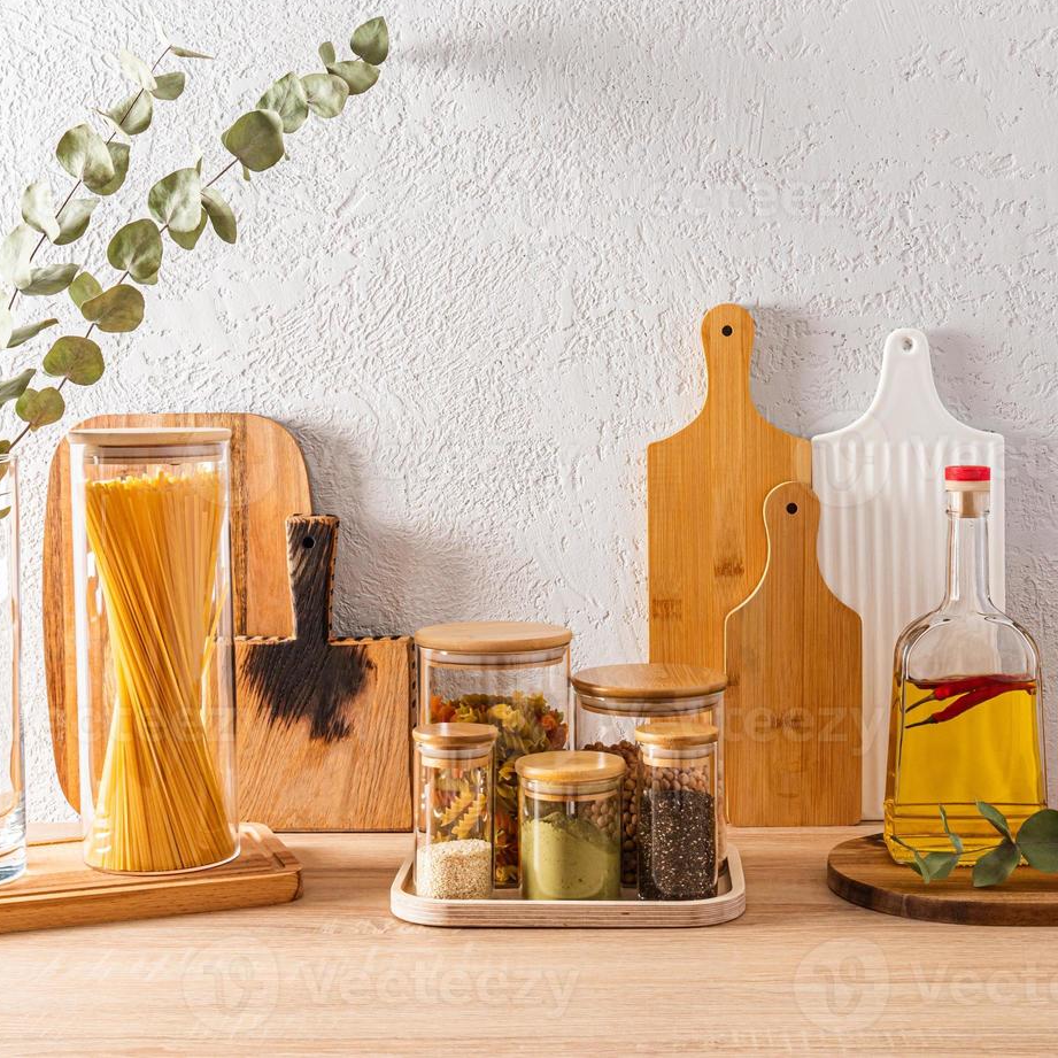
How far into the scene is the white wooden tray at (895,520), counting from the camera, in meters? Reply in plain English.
The estimated depth of the white wooden tray at (895,520) from the camera is 1.377 m.
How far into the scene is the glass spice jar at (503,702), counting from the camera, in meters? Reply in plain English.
The estimated depth of the glass spice jar at (503,702) from the camera is 1.218 m.
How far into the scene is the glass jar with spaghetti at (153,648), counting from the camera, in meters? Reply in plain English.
The estimated depth of the glass jar with spaghetti at (153,648) from the camera is 1.211 m.
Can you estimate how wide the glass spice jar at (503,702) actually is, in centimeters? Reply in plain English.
To fit around the glass spice jar at (503,702), the fingers should spread 9.5 cm.
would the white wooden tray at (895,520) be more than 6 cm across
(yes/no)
Yes
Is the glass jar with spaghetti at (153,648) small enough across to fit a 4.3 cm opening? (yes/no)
No
